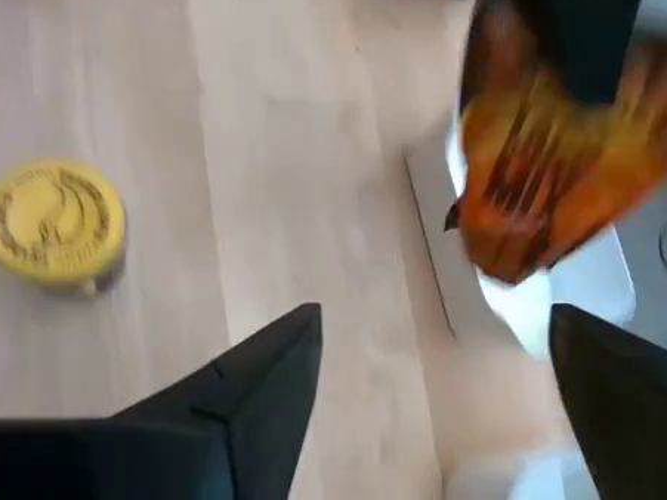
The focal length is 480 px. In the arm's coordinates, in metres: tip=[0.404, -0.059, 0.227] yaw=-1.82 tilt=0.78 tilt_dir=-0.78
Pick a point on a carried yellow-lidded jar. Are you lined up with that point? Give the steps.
Carried yellow-lidded jar: at (52, 213)
Where the gripper would land if it went straight down: (244, 354)
Error right in the image ~ -0.098 m
Error up in the image ~ 0.045 m
Image right, in the arm's axes = (cos(yaw), sin(yaw)) = (cos(-1.82), sin(-1.82)) = (-0.247, -0.969)
Image up, in the arm's axes = (-sin(yaw), cos(yaw)) = (0.969, -0.247)
Move = error right * image right + error up * image up = -0.098 * (-0.247, -0.969) + 0.045 * (0.969, -0.247) = (0.068, 0.084) m
Target = tip + move = (0.404, -0.059) + (0.068, 0.084) = (0.472, 0.025) m
Length of the move = sqrt(0.068**2 + 0.084**2) = 0.108 m
Lined up (within 0.02 m)? 0.108 >= 0.02, so no
